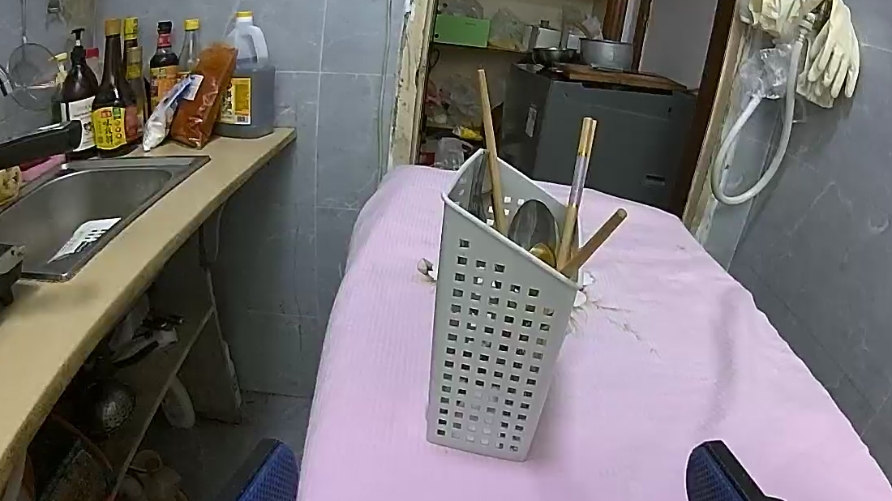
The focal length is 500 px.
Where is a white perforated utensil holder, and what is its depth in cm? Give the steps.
Position in the image: (502, 310)
Endpoints: (435, 301), (571, 311)
Size in pixels = sqrt((571 - 435)^2 + (311 - 301)^2) = 136 px
Real size: about 7.2 cm
Depth = focal length * real size / size in pixels = 500 * 7.2 / 136 = 26.5 cm
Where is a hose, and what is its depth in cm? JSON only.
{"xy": [808, 21], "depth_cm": 71.6}
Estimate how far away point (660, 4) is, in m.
1.649
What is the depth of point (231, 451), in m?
1.103
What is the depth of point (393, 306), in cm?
45.3
